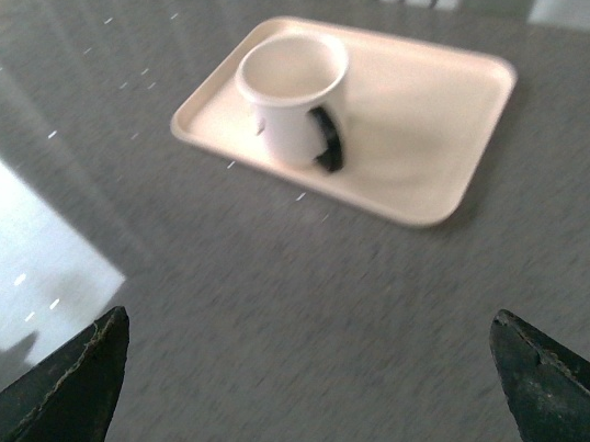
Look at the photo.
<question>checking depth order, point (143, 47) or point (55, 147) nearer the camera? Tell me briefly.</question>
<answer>Point (55, 147) is in front.</answer>
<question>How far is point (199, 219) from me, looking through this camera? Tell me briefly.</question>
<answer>Depth: 40.1 centimeters.</answer>
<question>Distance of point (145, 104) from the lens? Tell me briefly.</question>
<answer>Its depth is about 50.5 centimeters.</answer>
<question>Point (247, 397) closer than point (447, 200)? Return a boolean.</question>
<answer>True</answer>
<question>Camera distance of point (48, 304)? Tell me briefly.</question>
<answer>36.5 centimeters or so.</answer>
